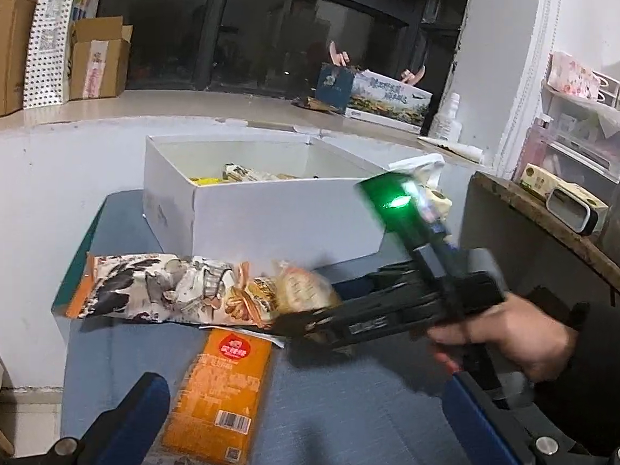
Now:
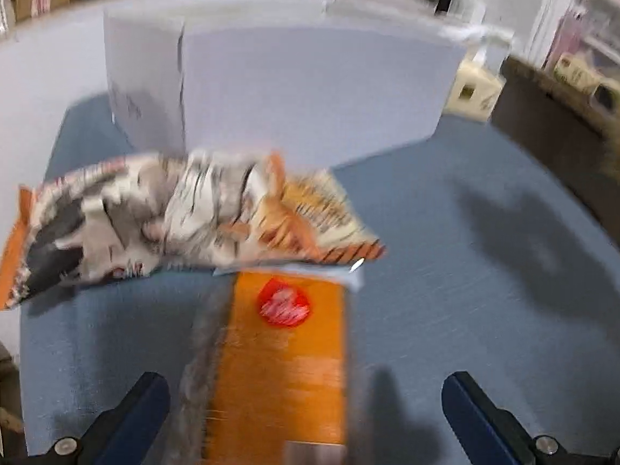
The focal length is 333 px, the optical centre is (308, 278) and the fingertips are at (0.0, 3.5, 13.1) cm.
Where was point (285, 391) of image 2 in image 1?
[225, 388]
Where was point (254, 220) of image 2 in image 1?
[224, 298]
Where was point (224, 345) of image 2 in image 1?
[197, 362]
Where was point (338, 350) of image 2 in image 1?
[259, 374]
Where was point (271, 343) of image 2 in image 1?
[223, 365]
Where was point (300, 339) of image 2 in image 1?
[240, 365]
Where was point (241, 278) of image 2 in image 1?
[214, 331]
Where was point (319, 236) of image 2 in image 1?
[265, 313]
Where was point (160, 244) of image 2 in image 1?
[171, 303]
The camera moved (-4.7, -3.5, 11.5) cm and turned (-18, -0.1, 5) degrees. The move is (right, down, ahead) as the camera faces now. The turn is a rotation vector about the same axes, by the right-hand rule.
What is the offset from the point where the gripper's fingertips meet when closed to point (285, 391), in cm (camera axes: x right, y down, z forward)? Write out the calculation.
Match in image 1: (225, 388)
Lens distortion: small
With the camera's turn undone = (225, 388) rotated by (18, 0.1, -5) degrees = (235, 286)
Shift in y = 286 − 391 = -105 px
Pixels from centre = 286 − 278 = 8 px
Depth = (focal length × move down − pixels from centre × move ahead) / shift = (333 × (-3.5) − 8 × 11.5) / (-105) = (-1165.5 − 92) / (-105) = -1257.5 / (-105) = 12.0 cm
Right of the camera ≈ -0.9 cm
Down from the camera ≈ 4.3 cm
From the fingertips = (right, down, depth) − fingertips = (-0.9, 4.3, 12.0) − (0.0, 3.5, 13.1) = (-0.9, 0.8, -1.1) cm
Would closing now pinch that exact spot? yes
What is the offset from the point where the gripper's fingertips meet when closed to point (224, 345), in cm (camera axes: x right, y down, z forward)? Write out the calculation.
Match in image 1: (197, 362)
Lens distortion: too large to triangulate
Estimated depth ≈ 13.6 cm
Right of the camera ≈ -3.5 cm
Down from the camera ≈ 2.9 cm
From the fingertips = (right, down, depth) − fingertips = (-3.5, 2.9, 13.6) − (0.0, 3.5, 13.1) = (-3.5, -0.6, 0.5) cm
Would closing now pinch that exact spot? maybe
